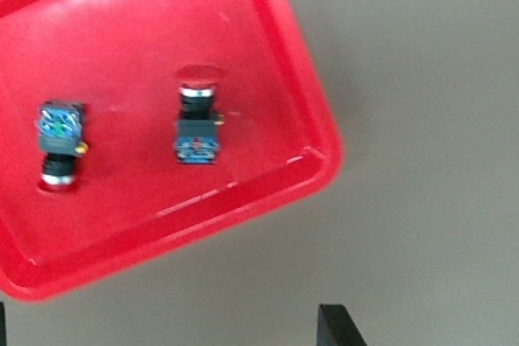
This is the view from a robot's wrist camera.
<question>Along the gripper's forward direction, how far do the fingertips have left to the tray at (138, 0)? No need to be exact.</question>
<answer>29 cm.</answer>
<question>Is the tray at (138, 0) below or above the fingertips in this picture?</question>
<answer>Above.</answer>
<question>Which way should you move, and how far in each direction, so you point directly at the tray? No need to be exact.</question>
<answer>4 cm left and 13 cm up.</answer>
